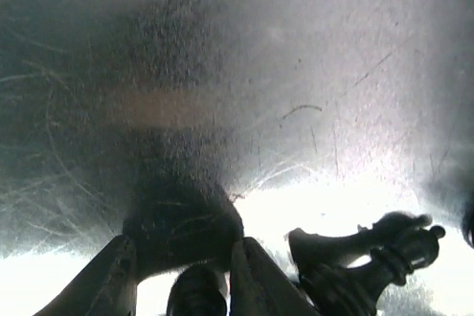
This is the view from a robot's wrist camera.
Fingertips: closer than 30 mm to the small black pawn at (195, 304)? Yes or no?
yes

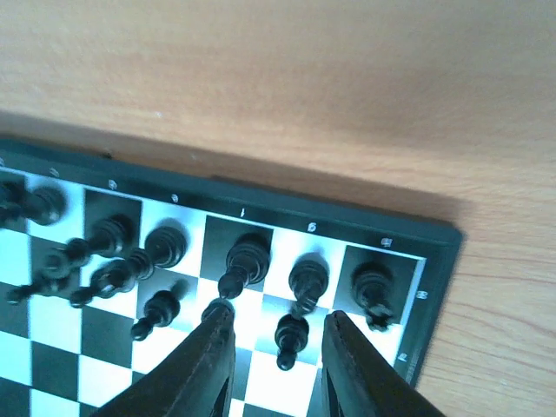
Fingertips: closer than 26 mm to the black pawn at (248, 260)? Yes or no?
no

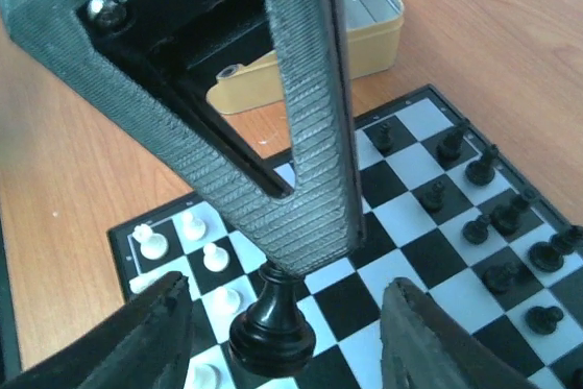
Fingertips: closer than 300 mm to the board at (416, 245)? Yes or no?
yes

